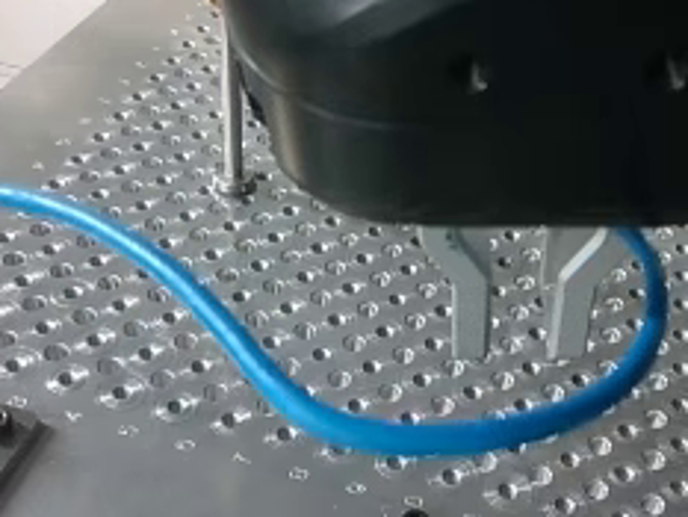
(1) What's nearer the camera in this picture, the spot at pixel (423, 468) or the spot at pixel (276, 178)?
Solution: the spot at pixel (423, 468)
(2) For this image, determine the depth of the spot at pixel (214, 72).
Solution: 50.1 centimeters
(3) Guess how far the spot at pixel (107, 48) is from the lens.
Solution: 51.0 centimeters
